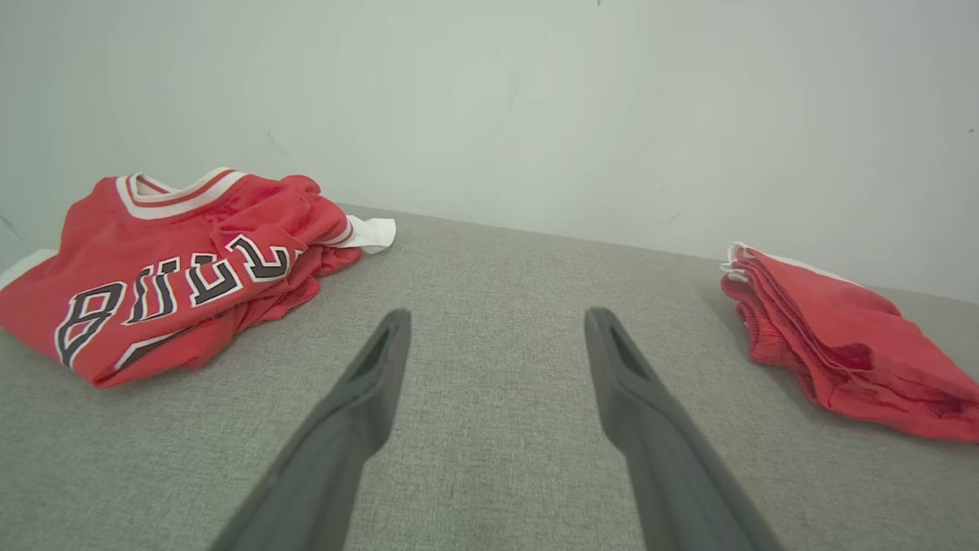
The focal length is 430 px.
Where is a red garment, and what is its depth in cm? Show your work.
Location: (184, 264)
Edge pixels: (31, 345), (306, 178)
Size in the image = √((306 − 31)² + (345 − 178)²) = 322 px
Physical size ≈ 21.1 cm
Depth = focal length × physical size ÷ size in the image = 430 × 21.1 ÷ 322 = 28.2 cm
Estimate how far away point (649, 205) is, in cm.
63.3
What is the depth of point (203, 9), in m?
0.52
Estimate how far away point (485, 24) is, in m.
0.52
